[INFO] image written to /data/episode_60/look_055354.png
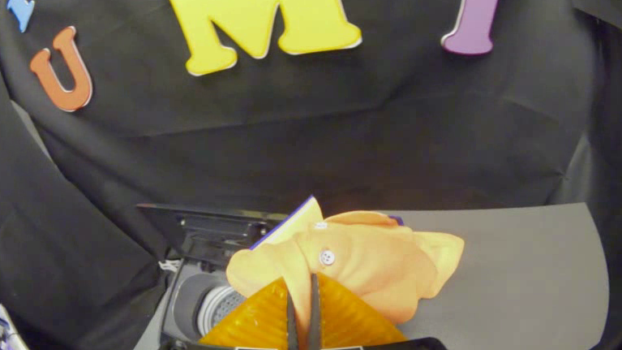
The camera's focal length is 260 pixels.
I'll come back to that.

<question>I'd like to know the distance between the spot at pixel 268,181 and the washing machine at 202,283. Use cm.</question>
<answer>41.7 cm</answer>
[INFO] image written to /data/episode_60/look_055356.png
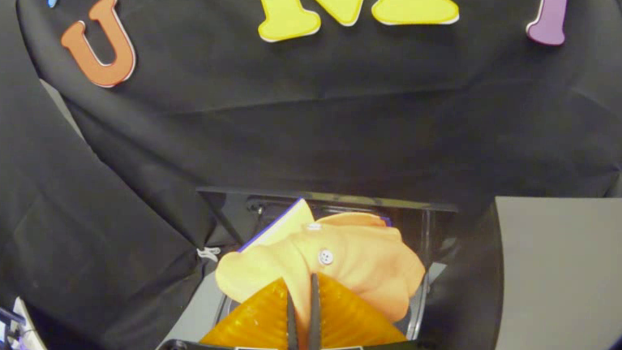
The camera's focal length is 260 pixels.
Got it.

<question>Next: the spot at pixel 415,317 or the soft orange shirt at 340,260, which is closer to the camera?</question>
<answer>The soft orange shirt at 340,260</answer>
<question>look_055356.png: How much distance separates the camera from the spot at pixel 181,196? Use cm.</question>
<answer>105.7 cm</answer>
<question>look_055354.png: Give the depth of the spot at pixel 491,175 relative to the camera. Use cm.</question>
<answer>72.6 cm</answer>
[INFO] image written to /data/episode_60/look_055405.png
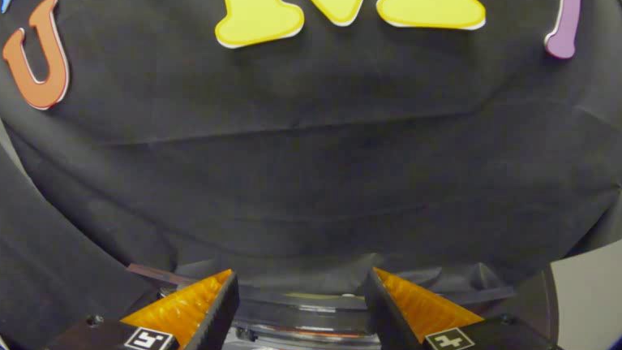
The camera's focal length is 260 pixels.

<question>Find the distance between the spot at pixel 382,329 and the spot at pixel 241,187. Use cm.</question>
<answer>52.9 cm</answer>
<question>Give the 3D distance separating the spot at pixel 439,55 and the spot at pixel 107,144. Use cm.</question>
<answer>72.9 cm</answer>
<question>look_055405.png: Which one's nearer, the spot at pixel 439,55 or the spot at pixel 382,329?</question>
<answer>The spot at pixel 382,329</answer>
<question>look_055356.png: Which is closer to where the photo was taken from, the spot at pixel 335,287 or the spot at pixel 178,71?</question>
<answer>The spot at pixel 335,287</answer>
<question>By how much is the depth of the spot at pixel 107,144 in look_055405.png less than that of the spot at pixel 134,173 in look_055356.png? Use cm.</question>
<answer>42.7 cm</answer>
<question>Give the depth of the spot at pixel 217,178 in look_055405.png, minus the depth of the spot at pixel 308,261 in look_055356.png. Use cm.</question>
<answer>44.1 cm</answer>
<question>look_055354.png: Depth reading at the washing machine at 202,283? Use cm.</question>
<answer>52.7 cm</answer>
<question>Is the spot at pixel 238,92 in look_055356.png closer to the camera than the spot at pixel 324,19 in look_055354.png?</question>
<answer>No</answer>
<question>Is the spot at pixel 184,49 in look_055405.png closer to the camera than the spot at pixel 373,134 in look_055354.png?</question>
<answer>Yes</answer>
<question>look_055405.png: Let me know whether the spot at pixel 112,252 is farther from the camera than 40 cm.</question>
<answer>Yes</answer>
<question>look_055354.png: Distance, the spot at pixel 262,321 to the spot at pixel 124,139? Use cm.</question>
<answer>85.9 cm</answer>
